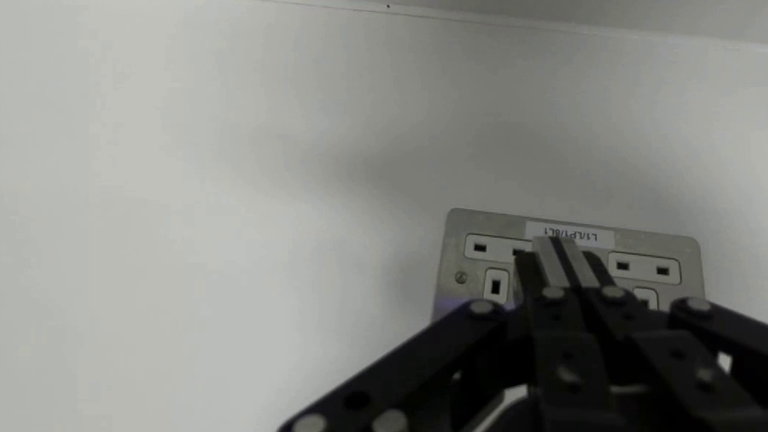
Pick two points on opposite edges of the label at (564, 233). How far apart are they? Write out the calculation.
Physical span ≈ 5.1 cm
Opposite edges: (526, 229), (615, 240)
Apparent span = sqrt((615 - 526)^2 + (240 - 229)^2) = 90 px
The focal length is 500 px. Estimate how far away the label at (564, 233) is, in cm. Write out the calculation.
Depth = focal length * physical span / apparent span = 500 * 5.1 / 90 = 28.3 cm
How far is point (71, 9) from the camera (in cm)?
37.8
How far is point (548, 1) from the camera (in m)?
0.353
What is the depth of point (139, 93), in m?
0.339
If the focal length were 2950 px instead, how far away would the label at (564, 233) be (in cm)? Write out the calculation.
Depth = focal length * physical span / apparent span = 2950 * 5.1 / 90 = 167.2 cm
